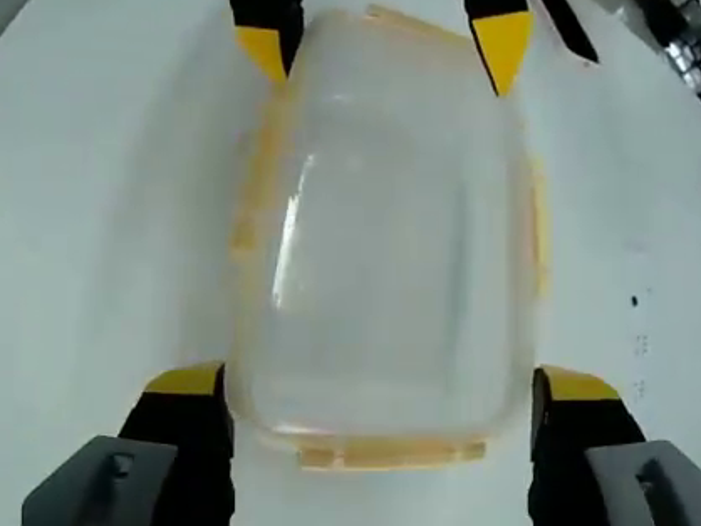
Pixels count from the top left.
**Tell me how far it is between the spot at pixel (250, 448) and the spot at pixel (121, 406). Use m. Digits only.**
0.068

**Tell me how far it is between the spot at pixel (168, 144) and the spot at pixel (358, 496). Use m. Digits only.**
0.211

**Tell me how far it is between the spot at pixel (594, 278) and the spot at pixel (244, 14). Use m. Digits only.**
0.284

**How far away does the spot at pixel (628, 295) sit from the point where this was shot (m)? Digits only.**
0.236

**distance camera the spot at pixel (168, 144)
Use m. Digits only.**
0.166

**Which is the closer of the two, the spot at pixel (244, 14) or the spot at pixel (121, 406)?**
spot at pixel (244, 14)

